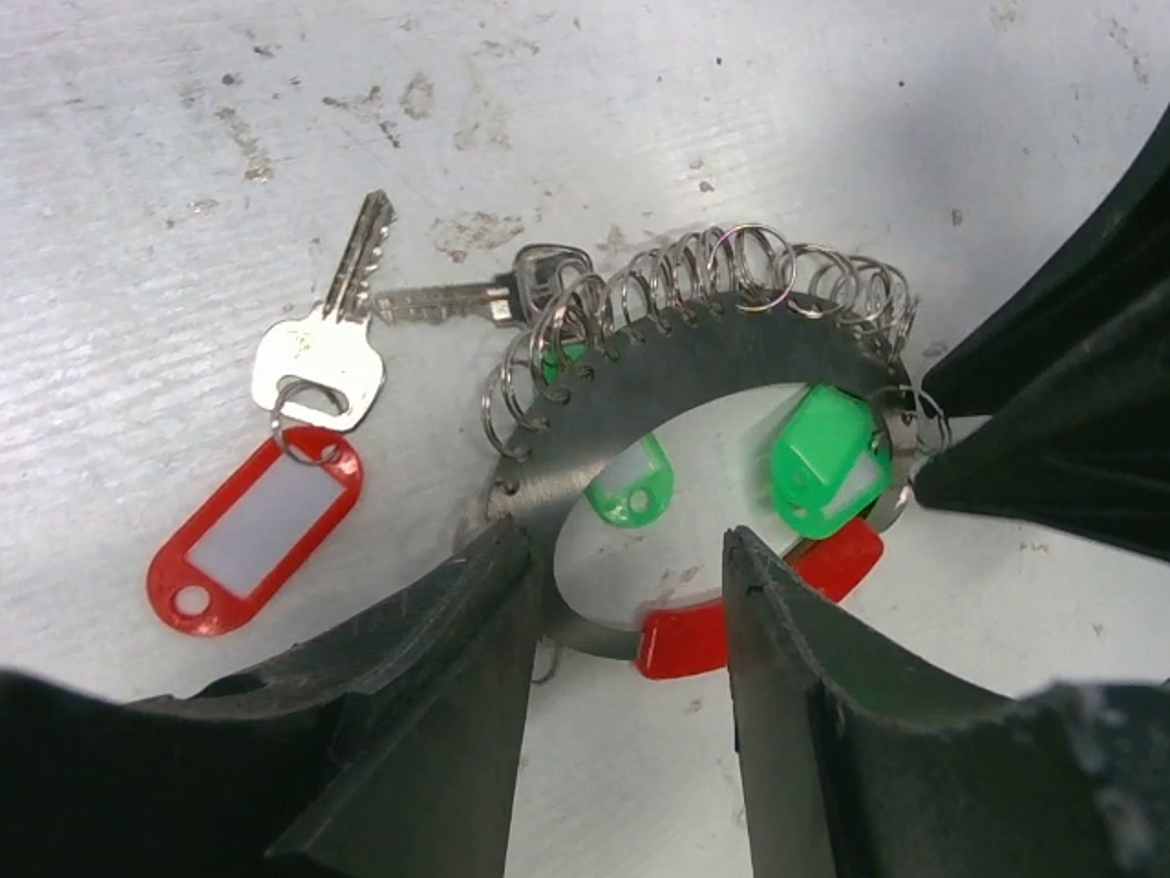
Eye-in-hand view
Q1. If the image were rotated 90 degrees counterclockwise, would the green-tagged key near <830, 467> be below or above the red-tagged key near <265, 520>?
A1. above

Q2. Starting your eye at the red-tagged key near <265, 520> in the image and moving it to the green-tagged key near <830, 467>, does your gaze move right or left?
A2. right

